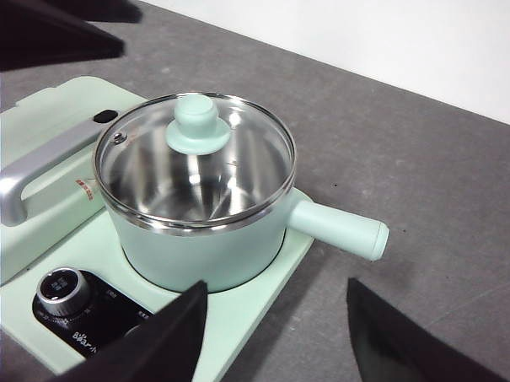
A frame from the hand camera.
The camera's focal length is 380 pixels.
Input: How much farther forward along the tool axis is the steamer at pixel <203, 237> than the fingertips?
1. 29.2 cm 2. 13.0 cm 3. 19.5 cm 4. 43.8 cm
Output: 2.
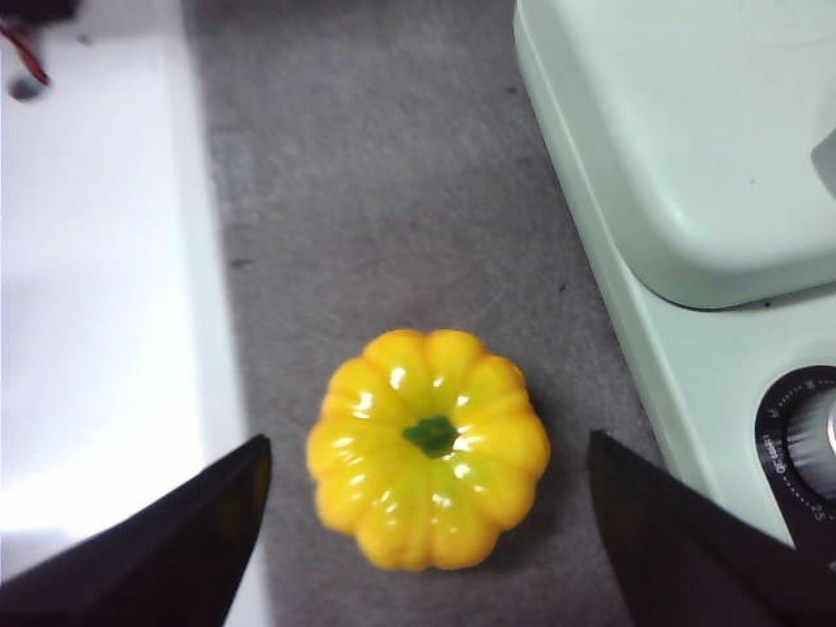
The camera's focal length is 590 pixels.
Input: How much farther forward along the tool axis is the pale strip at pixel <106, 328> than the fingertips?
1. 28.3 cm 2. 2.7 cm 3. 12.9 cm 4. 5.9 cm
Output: 3.
